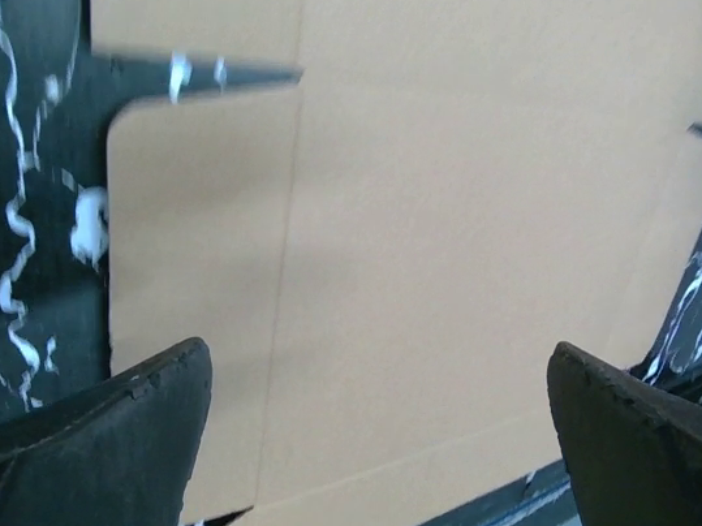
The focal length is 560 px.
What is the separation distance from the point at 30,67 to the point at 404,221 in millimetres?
134

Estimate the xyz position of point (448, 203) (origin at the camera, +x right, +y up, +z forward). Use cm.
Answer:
(4.1, 2.5, 23.5)

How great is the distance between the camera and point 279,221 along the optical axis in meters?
0.20

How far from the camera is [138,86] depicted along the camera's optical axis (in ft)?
0.51

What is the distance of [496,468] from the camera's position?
1.173 ft

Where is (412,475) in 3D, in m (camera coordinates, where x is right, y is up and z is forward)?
(0.034, -0.118, 0.308)

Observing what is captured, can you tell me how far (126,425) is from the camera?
0.10m

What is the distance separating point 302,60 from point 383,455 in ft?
0.64

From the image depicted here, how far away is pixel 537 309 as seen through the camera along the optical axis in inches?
12.04

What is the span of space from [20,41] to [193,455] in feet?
0.35

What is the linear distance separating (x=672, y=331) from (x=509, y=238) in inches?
9.74

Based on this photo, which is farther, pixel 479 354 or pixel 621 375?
pixel 479 354

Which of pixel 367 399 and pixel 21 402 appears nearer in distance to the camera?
pixel 21 402

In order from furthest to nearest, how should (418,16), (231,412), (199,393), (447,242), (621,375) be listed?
(447,242), (231,412), (418,16), (199,393), (621,375)

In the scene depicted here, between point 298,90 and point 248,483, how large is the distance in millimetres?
163

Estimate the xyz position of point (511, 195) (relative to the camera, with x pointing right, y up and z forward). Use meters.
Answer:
(0.073, 0.031, 0.254)

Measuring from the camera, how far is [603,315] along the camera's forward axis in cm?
35.2

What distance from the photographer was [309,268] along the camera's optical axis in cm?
21.1

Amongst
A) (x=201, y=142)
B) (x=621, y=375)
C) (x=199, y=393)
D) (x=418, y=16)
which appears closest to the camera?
(x=621, y=375)

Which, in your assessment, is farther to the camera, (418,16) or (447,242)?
(447,242)

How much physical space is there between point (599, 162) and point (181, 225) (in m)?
0.21

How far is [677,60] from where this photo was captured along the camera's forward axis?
28.1 cm

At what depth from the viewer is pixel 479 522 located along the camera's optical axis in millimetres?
380
